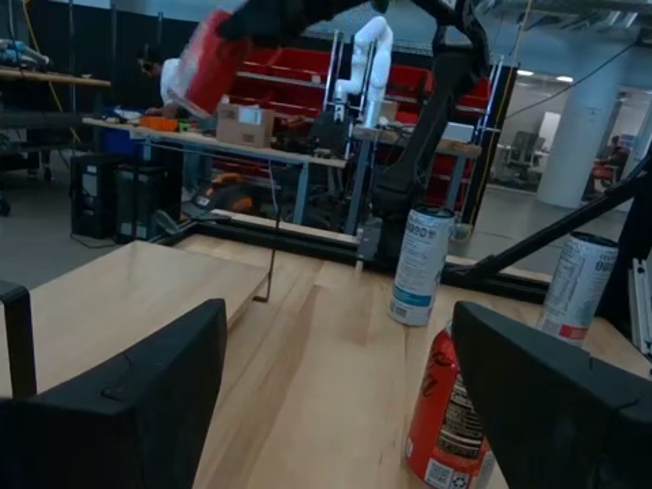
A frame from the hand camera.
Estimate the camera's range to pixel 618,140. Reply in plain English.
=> The z-distance from the camera to pixel 618,140 is 453 cm.
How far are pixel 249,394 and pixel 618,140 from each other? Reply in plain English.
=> From pixel 249,394 to pixel 618,140 it is 527 cm.
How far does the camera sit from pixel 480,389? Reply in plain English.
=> The camera sees pixel 480,389 at a depth of 10 cm.
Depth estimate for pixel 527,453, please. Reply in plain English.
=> The range from the camera to pixel 527,453 is 8 cm.
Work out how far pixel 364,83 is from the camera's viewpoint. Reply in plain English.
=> The distance from the camera to pixel 364,83 is 282 cm.
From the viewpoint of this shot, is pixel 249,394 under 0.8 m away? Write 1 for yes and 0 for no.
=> 1
